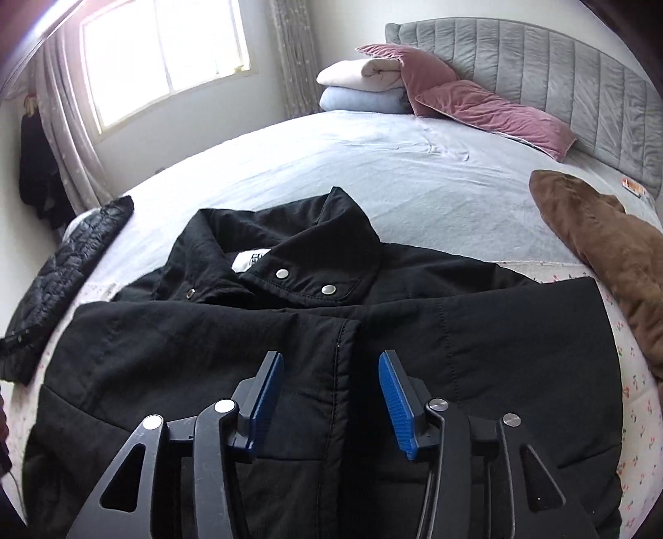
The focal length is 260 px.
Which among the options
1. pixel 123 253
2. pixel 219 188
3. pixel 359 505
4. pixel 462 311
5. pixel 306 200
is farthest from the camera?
pixel 219 188

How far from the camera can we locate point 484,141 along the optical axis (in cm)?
61.0

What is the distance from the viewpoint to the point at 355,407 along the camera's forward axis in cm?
12.2

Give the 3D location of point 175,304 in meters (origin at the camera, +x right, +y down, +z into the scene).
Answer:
(-0.121, 0.011, 0.169)

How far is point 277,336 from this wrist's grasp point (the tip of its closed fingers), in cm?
3.8

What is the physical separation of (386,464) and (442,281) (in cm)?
14.6

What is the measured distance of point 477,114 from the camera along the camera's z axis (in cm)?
72.3

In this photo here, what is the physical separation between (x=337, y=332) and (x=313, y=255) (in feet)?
0.327

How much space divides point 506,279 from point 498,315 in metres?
0.065

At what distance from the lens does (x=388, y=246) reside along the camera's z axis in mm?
242

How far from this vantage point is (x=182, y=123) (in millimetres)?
1468

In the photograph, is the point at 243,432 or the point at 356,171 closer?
the point at 243,432

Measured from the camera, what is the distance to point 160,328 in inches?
5.99

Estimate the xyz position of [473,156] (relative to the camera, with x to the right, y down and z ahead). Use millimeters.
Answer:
(345, -327, 496)

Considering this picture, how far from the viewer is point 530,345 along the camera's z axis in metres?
0.116

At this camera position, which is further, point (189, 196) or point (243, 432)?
point (189, 196)

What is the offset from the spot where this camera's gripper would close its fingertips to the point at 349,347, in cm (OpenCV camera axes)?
(0.7, -0.6, 0.3)

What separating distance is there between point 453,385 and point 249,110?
94.76 inches

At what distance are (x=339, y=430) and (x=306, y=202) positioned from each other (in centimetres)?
26.0

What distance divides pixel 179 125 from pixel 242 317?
2208 mm

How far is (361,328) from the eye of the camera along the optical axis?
15.0 cm

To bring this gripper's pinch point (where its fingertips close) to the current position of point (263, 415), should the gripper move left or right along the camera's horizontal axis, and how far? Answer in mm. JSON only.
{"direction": "left", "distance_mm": 24}

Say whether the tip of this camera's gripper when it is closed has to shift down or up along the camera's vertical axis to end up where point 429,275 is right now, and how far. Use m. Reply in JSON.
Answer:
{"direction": "up", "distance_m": 0.048}

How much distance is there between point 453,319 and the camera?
0.478 feet

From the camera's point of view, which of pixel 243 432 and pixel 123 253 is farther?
pixel 123 253

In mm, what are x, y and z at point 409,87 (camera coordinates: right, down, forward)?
(349, -924, 859)

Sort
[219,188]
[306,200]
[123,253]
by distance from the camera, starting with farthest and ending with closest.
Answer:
[219,188], [123,253], [306,200]
